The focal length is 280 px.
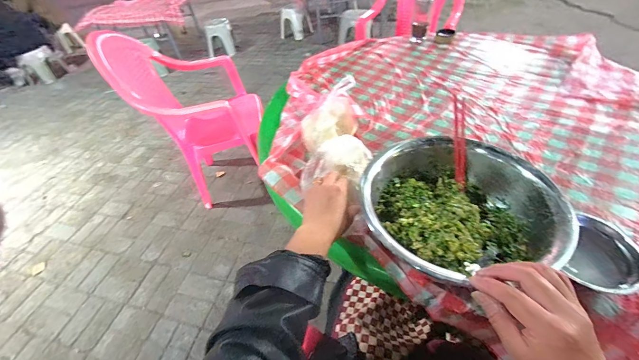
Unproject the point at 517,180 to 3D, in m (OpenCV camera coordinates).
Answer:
(0.347, 0.001, 0.484)

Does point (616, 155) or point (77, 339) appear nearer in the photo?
point (616, 155)

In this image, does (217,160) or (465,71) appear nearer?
(465,71)

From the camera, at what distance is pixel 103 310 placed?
3.828 feet

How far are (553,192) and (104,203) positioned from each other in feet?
6.534

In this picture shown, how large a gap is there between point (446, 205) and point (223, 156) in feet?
5.272

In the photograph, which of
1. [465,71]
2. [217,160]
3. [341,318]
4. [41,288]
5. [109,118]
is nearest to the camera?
[341,318]

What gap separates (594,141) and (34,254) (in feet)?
7.351

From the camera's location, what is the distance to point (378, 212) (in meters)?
0.510

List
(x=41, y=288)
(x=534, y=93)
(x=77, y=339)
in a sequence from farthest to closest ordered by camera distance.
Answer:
(x=41, y=288) → (x=77, y=339) → (x=534, y=93)

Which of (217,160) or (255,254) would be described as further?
(217,160)

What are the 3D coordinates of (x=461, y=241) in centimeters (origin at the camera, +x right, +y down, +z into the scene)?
(20.8, 9.1, 40.3)

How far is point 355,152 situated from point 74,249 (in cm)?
161.8

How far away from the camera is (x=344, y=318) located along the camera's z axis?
1.873 feet

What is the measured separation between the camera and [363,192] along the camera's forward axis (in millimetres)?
469

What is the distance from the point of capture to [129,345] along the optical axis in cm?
106.6

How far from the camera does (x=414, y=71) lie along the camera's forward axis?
97.3 cm

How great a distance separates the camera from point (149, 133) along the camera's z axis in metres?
2.112

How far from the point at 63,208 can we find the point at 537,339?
6.935ft

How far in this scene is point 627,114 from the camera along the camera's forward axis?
70.8cm

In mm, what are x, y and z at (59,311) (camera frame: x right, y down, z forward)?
(-1101, 555, 1167)

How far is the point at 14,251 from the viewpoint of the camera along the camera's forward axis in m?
1.399

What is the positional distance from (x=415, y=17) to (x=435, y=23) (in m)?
0.736
